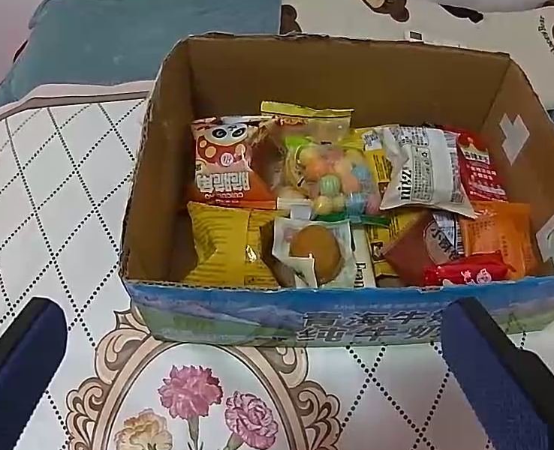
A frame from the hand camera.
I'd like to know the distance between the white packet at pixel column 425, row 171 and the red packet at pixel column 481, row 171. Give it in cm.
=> 10.6
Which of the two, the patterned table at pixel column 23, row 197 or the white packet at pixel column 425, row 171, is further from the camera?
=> patterned table
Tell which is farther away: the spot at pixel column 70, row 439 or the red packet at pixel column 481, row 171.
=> red packet at pixel column 481, row 171
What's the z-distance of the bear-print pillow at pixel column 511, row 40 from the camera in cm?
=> 97.3
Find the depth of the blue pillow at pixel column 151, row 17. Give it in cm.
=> 103.8
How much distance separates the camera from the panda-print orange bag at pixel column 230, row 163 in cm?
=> 37.9
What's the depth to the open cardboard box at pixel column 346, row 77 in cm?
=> 42.0
